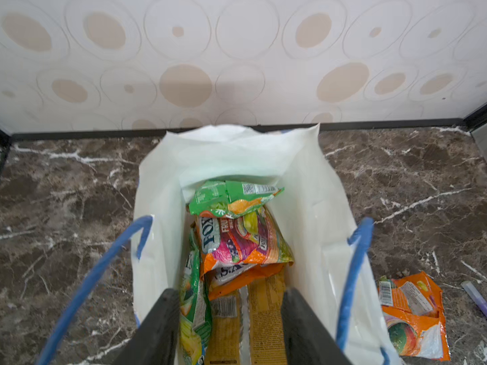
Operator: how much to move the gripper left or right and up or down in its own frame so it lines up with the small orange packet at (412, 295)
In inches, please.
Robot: right by 12.3 inches, down by 10.2 inches
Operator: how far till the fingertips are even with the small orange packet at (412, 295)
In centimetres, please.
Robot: approx. 19.1 centimetres
